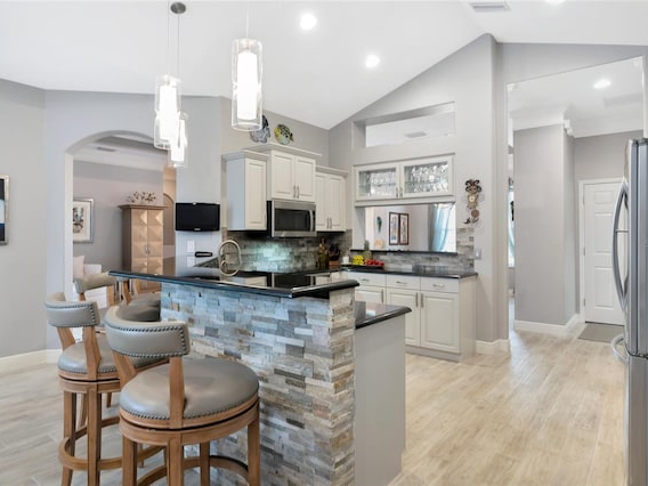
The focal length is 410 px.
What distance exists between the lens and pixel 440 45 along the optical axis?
4700mm

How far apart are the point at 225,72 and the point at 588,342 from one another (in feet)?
17.6

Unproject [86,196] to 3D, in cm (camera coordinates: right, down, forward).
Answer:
(-448, -87, 765)

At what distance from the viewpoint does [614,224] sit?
6.87 feet

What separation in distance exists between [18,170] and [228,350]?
11.7ft

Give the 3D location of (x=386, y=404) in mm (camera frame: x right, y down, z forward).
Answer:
(323, 840, 2126)

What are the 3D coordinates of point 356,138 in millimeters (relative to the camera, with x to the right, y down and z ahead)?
(467, -1505, 5895)

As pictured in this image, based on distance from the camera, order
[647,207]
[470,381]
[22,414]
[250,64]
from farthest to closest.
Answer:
1. [470,381]
2. [22,414]
3. [250,64]
4. [647,207]

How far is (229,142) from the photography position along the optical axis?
4.62 m

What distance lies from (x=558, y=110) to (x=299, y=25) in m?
3.54

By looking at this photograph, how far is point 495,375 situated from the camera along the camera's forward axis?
3946 millimetres

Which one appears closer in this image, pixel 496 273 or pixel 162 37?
pixel 162 37

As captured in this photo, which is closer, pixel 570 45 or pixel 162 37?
pixel 162 37

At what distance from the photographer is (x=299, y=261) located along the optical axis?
18.4 feet

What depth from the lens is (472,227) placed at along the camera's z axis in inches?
187

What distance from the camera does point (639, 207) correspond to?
1.80 m

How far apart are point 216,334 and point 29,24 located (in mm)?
3052

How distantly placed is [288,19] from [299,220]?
2178mm

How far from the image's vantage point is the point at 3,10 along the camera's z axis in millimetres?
3106

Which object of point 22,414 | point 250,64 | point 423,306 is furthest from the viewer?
point 423,306

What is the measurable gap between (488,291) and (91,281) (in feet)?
12.9

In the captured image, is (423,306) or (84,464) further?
(423,306)

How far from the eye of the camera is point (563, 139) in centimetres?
565
